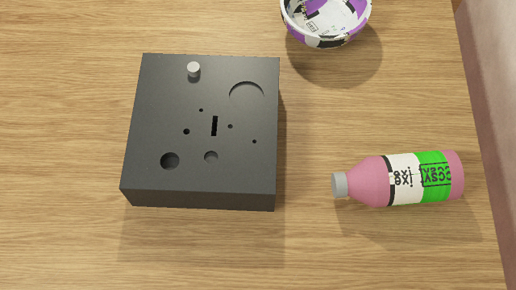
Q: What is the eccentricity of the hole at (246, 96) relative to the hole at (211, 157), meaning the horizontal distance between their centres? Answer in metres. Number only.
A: 0.089
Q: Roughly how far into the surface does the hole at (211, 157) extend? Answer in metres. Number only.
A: 0.005
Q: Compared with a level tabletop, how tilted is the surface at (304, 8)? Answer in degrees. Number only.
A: 42
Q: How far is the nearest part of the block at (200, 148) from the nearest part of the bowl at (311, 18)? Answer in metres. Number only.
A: 0.051
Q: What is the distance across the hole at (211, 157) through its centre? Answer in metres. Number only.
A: 0.016
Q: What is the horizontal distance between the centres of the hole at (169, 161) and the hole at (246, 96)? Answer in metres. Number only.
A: 0.120
